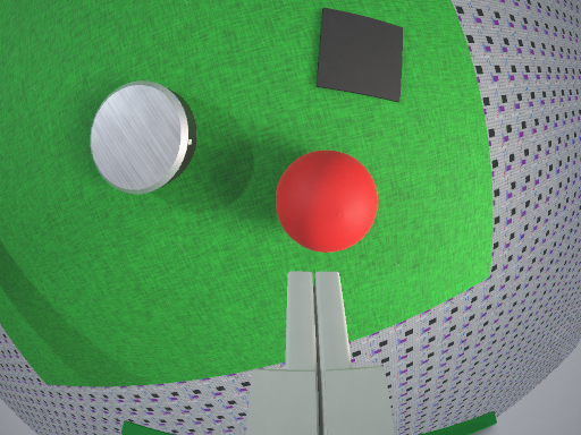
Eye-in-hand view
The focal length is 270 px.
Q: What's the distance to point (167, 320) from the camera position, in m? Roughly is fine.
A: About 0.24 m from the camera.
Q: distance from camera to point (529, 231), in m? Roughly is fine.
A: Looks like 1.29 m.
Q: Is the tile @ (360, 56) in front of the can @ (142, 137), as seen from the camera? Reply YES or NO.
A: NO
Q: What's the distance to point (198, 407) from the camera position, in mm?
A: Roughly 1393 mm.
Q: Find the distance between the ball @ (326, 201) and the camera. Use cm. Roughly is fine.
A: Somewhere near 15 cm.
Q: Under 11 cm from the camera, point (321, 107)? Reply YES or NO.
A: NO
